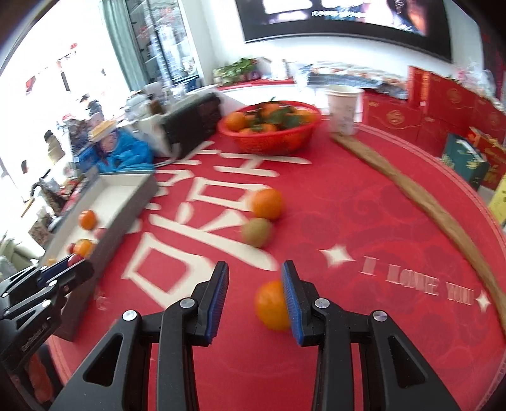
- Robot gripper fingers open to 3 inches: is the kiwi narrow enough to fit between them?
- Yes
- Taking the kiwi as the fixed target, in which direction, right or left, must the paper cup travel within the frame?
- Left
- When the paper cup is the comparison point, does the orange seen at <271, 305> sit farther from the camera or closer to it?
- Closer
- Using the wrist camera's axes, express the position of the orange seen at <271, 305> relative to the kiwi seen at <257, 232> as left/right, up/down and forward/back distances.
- 0.3 inches right, then 1.5 inches down, then 2.6 inches back
